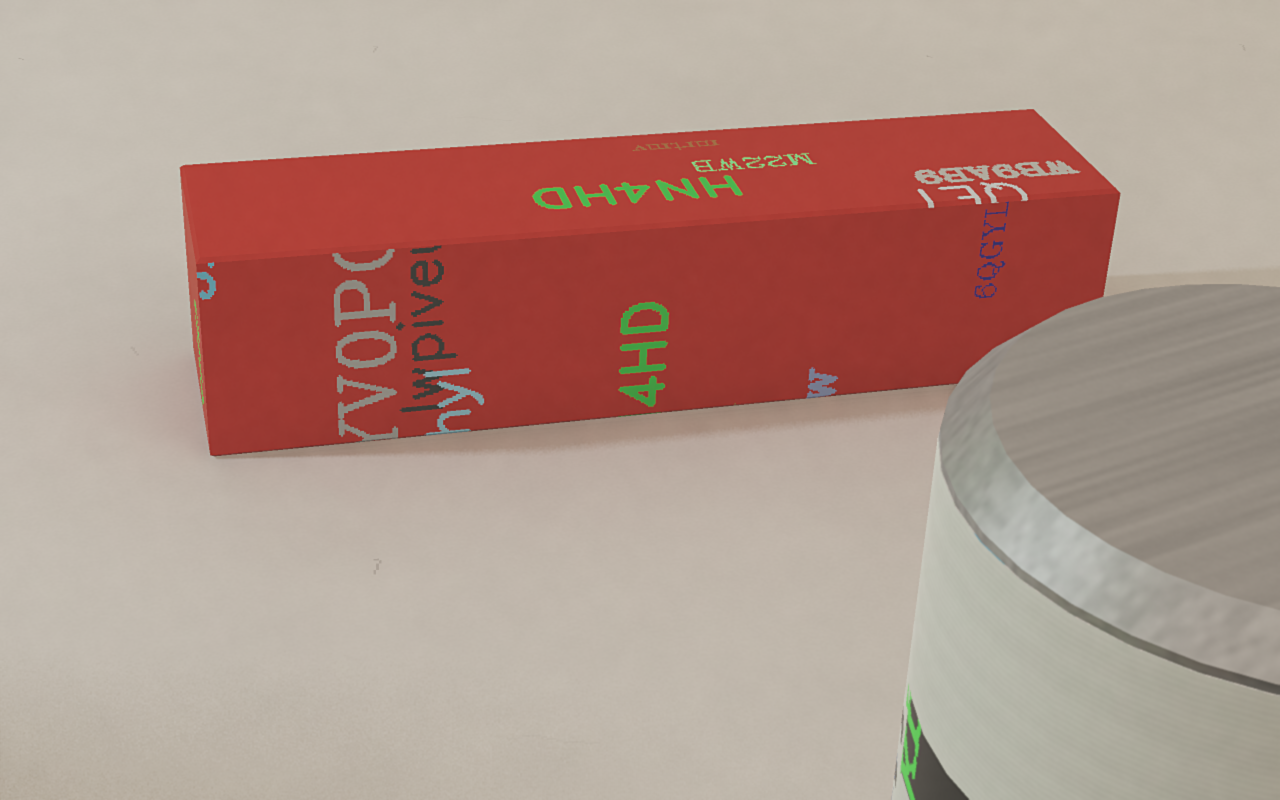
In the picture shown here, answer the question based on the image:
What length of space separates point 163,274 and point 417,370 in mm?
91

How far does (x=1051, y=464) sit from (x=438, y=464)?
0.24m

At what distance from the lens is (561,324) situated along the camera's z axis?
41.0cm

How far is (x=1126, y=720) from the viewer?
0.17 meters

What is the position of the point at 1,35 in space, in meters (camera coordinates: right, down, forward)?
(-0.176, -0.100, 0.589)

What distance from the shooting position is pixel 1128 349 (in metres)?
0.20

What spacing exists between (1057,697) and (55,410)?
28.5 cm

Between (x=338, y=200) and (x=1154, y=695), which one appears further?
(x=338, y=200)

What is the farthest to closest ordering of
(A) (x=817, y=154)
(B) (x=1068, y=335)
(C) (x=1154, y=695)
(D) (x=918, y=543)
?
(A) (x=817, y=154) → (D) (x=918, y=543) → (B) (x=1068, y=335) → (C) (x=1154, y=695)

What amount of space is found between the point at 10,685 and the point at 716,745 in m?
0.11

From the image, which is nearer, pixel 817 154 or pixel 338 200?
pixel 338 200

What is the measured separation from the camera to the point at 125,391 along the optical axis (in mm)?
426

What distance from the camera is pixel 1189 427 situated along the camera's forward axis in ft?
0.62

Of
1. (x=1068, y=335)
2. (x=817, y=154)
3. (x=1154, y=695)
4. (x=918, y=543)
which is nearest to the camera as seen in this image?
(x=1154, y=695)

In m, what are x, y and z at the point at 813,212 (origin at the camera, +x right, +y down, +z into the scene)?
(0.033, -0.036, 0.412)

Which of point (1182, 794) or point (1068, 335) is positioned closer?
point (1182, 794)

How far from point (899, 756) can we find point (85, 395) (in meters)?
0.26

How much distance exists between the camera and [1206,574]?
170mm

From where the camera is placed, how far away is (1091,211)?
428mm

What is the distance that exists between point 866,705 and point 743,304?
99 millimetres

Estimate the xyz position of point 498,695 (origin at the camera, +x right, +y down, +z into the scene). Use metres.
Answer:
(-0.023, 0.048, 0.348)

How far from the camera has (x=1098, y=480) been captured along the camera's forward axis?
7.13 inches

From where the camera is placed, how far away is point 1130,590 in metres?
0.17
